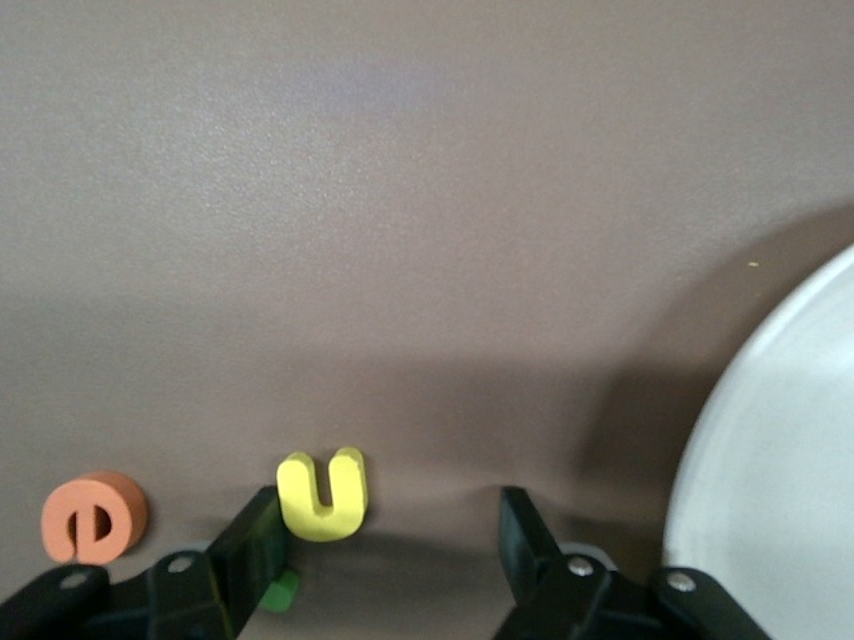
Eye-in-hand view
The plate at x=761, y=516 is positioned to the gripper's right.
